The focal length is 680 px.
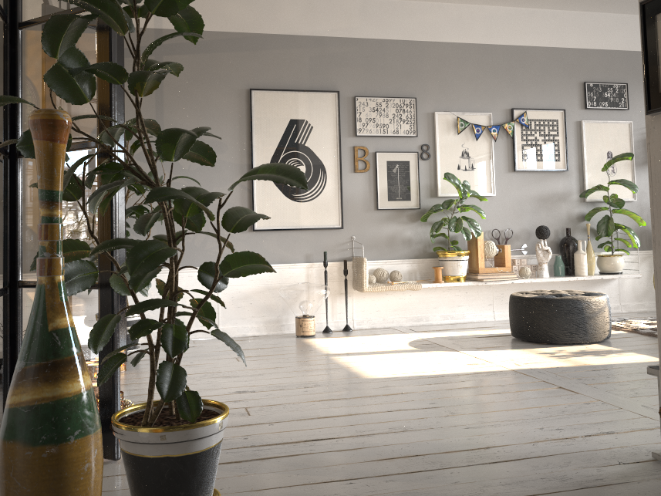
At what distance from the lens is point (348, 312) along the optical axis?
6101mm

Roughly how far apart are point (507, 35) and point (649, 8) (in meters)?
4.66

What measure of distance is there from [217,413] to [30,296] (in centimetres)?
112

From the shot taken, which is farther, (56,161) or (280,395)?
(280,395)

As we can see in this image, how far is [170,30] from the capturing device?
5.65m

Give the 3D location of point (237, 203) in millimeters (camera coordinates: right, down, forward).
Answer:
(-802, -385, 5828)

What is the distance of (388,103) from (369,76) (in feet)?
0.99

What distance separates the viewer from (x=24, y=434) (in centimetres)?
140

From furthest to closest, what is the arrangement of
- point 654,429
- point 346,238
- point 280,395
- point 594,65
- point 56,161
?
1. point 594,65
2. point 346,238
3. point 280,395
4. point 654,429
5. point 56,161

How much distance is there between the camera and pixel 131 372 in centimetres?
434

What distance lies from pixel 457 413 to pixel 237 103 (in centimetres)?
356

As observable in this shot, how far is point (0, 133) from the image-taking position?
271cm

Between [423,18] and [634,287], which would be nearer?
[423,18]

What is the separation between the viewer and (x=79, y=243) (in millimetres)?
2284

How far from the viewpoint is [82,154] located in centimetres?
267

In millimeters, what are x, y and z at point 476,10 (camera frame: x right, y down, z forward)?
(1398, -2275, 6420)

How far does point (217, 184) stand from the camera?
227 inches

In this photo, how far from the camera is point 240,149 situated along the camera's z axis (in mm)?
5828

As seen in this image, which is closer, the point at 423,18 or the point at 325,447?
the point at 325,447

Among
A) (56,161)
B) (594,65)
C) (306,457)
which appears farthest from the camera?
(594,65)

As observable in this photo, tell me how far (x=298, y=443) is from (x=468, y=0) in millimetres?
4865

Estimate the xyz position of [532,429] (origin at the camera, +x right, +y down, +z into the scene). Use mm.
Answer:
(839, 749, 2930)

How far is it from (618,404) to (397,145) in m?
3.43
